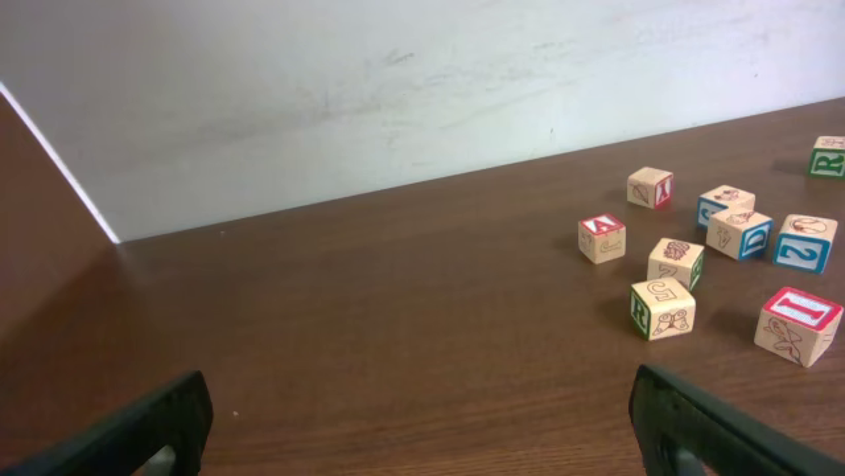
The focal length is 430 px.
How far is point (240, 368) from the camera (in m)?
0.372
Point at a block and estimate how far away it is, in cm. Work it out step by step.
Position in the image: (799, 316)
Edges: (784, 358), (809, 293)
Size in pixels = √((809 − 784)² + (358 − 293)²) = 70 px
True size ≈ 4.3 cm
Depth = focal length × true size ÷ size in pixels = 430 × 4.3 ÷ 70 = 26.4 cm
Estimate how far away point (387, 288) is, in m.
0.425
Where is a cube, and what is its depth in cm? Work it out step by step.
Position in the image: (662, 298)
Edges: (631, 314), (694, 301)
Size in pixels = √((694 − 631)² + (314 − 301)²) = 64 px
True size ≈ 4.2 cm
Depth = focal length × true size ÷ size in pixels = 430 × 4.2 ÷ 64 = 28.2 cm
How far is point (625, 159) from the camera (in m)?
0.554
